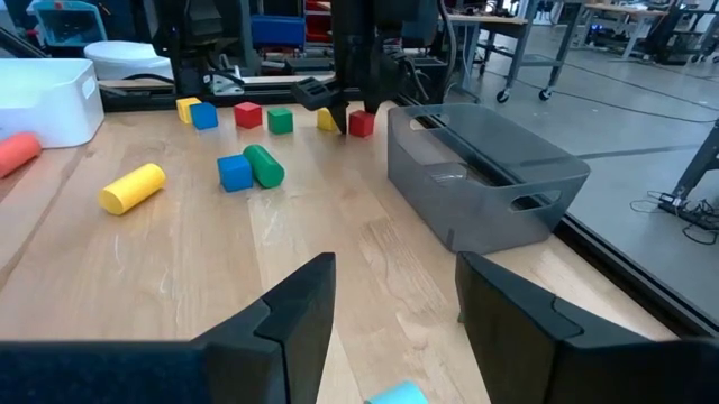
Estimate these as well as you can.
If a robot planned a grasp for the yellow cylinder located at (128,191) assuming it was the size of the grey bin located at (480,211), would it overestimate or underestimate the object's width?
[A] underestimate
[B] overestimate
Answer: B
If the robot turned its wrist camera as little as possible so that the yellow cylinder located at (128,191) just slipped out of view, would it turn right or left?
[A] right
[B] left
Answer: A
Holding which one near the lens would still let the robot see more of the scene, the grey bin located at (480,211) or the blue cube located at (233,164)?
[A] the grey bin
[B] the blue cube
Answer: B
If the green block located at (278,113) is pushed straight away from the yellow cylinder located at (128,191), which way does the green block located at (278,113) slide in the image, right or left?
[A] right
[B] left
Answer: A
